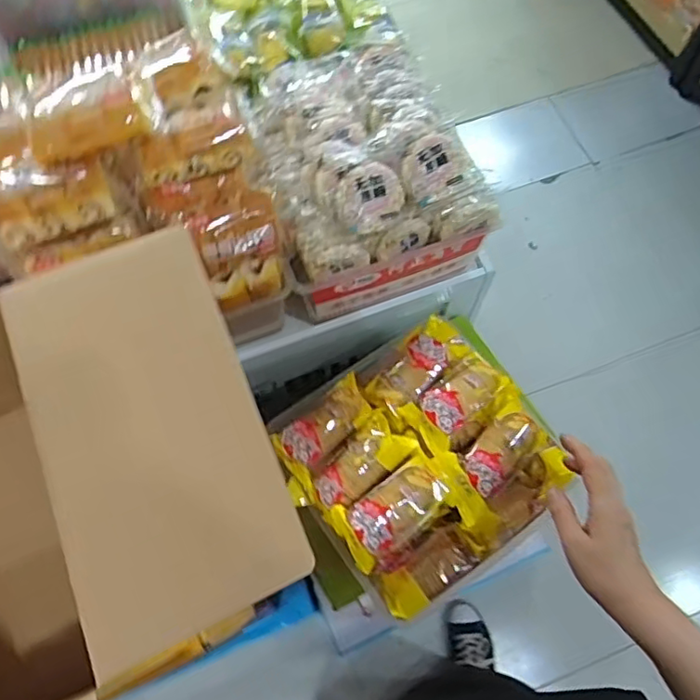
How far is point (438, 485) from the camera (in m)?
0.686
